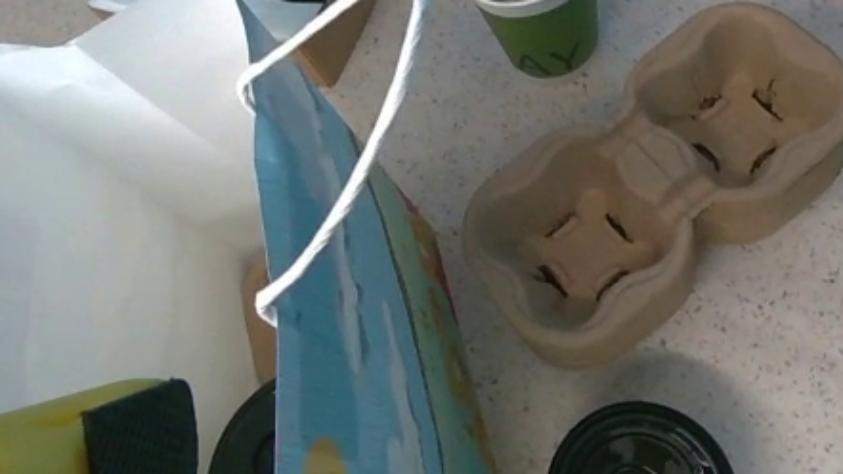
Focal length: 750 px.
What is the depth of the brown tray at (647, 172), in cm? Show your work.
True size ≈ 21.2 cm
Opposite edges: (501, 310), (828, 49)
Apparent size = √((828 - 501)² + (310 - 49)²) = 418 px
Depth = focal length × true size / apparent size = 750 × 21.2 / 418 = 38.0 cm
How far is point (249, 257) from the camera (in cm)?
45.3
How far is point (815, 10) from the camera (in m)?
0.512
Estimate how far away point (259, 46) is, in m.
0.250
